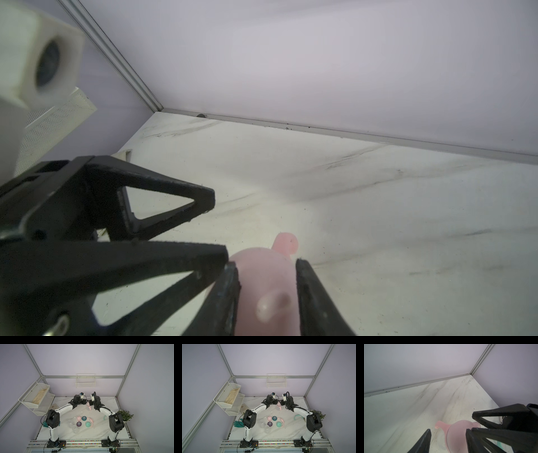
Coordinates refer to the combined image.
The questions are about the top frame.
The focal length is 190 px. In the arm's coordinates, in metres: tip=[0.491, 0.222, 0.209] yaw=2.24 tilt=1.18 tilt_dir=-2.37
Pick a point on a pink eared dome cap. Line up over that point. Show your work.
Pink eared dome cap: at (263, 279)
Going straight down, the gripper lands at: (270, 274)
Gap right in the image ≈ -0.003 m
Gap up in the image ≈ -0.002 m
Image right, in the arm's axes = (cos(yaw), sin(yaw)) = (cos(2.24), sin(2.24)) = (-0.620, 0.784)
Image up, in the arm's axes = (-sin(yaw), cos(yaw)) = (-0.784, -0.620)
Move = gap right · image right + gap up · image up = -0.003 · (-0.620, 0.784) + (-0.002) · (-0.784, -0.620) = (0.003, -0.001) m
New position = tip + move = (0.491, 0.222) + (0.003, -0.001) = (0.494, 0.221) m
Length of the move = √(0.003² + (-0.001)²) = 0.003 m
Lined up before moving (within 0.02 m)? 0.003 < 0.02, so yes
